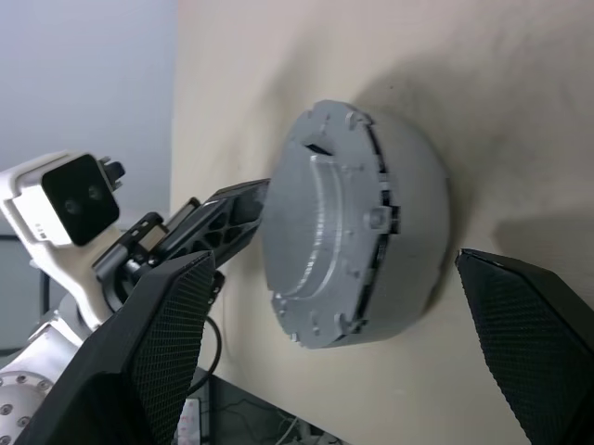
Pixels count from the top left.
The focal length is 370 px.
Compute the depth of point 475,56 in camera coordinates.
About 10.7 cm
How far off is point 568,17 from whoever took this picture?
About 8.7 cm
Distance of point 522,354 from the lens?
About 7.1 cm
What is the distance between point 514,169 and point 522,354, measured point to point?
About 5.0 cm
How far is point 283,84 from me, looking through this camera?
About 23.1 cm
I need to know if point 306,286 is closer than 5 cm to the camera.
No
